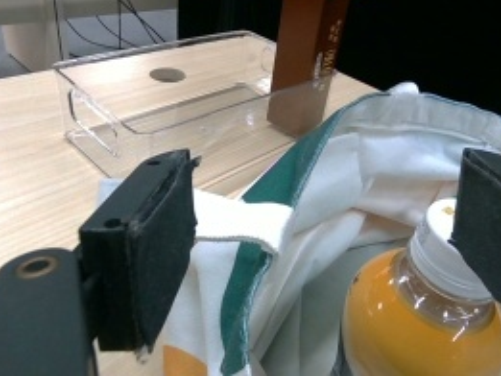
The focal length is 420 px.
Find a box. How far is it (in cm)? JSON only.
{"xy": [173, 94], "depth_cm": 52.4}
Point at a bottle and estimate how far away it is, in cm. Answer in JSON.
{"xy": [425, 325], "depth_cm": 13.7}
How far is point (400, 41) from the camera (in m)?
1.167
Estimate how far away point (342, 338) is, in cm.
16.3
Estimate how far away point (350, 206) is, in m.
0.324
